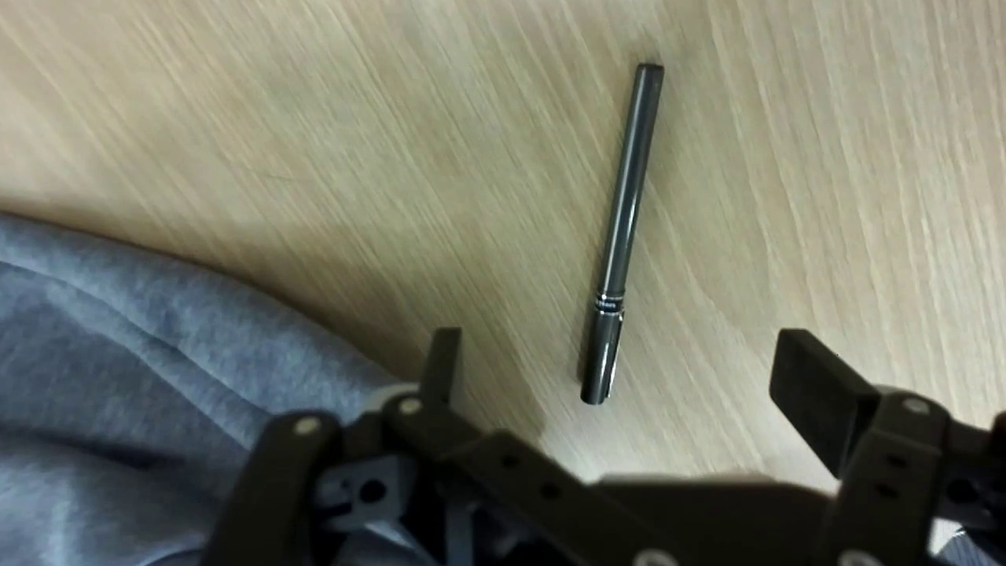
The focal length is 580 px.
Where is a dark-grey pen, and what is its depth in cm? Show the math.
Pixel: (609, 311)
Endpoints: (592, 404), (648, 63)
Size in the image = √((648 − 592)² + (404 − 63)²) = 346 px
Actual size ≈ 13.3 cm
Distance = focal length × actual size ÷ size in the image = 580 × 13.3 ÷ 346 = 22.3 cm
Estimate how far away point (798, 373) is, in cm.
14.5
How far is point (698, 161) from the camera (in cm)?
20.9
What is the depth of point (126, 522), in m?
0.20
